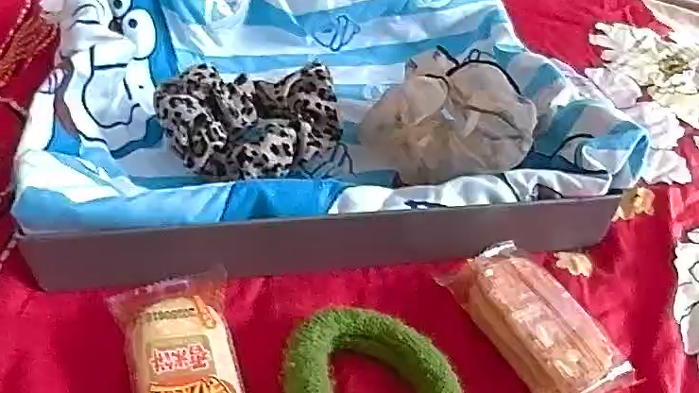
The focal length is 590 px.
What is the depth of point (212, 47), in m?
0.390
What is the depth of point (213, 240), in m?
0.252
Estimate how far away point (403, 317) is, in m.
0.258
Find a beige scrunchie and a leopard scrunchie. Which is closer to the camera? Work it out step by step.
Beige scrunchie: pixel (450, 124), depth ≈ 27.9 cm
Leopard scrunchie: pixel (251, 124), depth ≈ 30.8 cm
Compare the depths: 27.9 < 30.8
Answer: beige scrunchie
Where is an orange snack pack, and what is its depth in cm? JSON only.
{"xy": [539, 332], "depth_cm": 22.4}
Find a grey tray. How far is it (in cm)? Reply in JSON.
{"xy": [313, 251], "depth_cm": 26.7}
